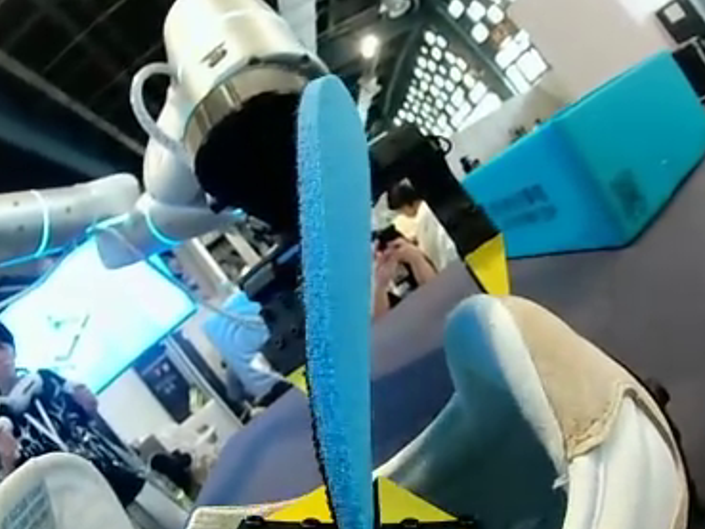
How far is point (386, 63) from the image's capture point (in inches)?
312.54

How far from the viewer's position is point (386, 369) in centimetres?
53.7

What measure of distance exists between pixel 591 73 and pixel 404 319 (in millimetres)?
5962

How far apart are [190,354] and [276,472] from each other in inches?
164.98

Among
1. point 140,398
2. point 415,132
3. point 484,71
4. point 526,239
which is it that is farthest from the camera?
point 484,71

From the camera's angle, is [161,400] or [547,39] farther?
[547,39]

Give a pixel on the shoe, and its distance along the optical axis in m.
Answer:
[587, 436], 0.067 m

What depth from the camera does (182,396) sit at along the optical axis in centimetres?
449.9

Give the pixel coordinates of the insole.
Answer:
[337,302]

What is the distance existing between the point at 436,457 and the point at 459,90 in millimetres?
8171

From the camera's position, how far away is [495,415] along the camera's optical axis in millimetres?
97

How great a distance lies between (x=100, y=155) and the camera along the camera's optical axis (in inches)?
215.67

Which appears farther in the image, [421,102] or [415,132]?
[421,102]

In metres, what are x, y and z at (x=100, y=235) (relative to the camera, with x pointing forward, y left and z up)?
(0.576, 0.417, 0.064)

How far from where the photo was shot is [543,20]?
4.76m

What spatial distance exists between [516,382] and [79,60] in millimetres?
6518

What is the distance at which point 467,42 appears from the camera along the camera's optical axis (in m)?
6.50

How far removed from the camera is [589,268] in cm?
35.8

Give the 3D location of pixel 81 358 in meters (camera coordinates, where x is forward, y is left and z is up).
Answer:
(1.565, 1.301, -0.388)
